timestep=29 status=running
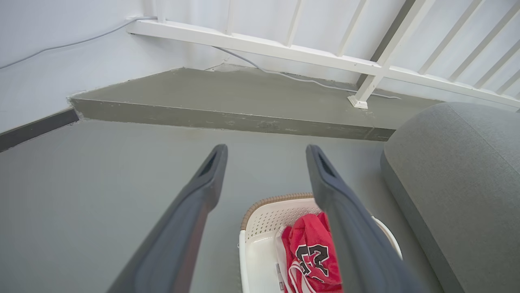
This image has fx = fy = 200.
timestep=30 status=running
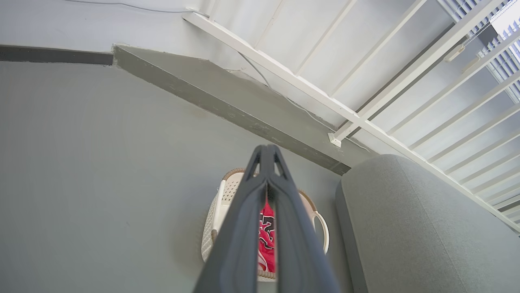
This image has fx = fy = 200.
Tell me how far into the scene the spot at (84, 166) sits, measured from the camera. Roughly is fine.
440 mm
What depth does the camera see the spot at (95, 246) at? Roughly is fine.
368 mm
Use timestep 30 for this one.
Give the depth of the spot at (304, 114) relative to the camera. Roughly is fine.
1059 mm
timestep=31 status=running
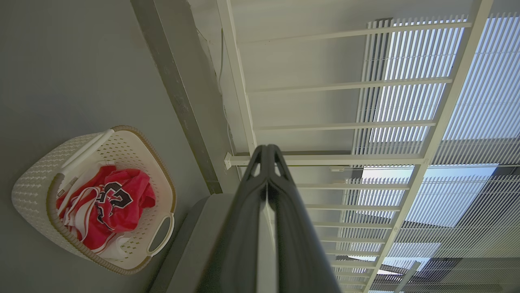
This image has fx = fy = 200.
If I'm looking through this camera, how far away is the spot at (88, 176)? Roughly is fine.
435 mm
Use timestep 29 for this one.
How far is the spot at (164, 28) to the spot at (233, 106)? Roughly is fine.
291 mm
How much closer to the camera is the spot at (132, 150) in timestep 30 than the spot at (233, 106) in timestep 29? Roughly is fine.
132 mm
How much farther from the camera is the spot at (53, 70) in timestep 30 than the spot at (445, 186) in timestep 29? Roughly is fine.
108 mm
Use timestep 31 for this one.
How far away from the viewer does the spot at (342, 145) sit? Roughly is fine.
1150 mm
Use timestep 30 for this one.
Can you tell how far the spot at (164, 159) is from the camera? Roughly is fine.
560 mm
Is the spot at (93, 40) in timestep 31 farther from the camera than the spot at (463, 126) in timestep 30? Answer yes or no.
no
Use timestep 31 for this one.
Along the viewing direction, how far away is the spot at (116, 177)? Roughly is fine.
432 mm
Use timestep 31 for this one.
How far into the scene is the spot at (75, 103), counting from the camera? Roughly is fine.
419 mm
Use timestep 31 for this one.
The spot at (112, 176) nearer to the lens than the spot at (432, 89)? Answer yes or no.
yes
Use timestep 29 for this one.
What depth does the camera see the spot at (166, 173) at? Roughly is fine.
523 mm
